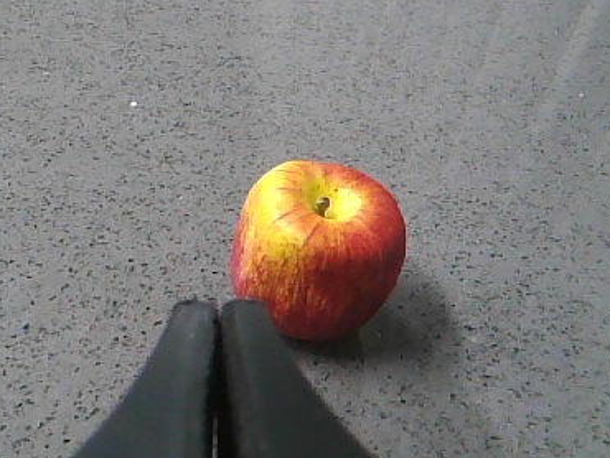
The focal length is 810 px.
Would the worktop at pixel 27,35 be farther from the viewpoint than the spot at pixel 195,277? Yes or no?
Yes.

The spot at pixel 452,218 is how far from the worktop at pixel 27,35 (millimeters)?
296 millimetres.

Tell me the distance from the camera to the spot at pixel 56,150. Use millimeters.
431 millimetres.

